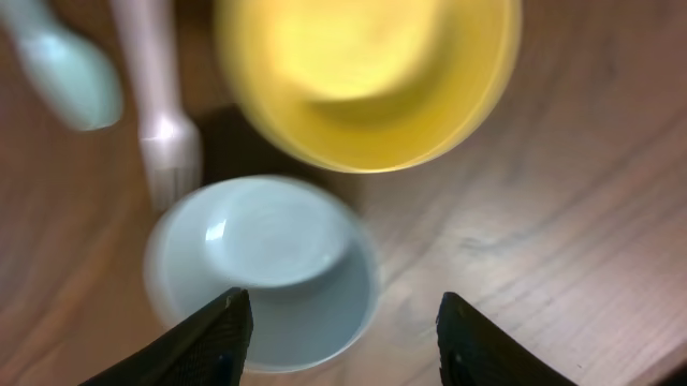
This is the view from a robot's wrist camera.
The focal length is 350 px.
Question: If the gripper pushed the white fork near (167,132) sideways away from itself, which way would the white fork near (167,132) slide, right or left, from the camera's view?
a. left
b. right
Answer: a

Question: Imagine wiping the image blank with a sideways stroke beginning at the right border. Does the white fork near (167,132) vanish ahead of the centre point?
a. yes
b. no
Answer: b

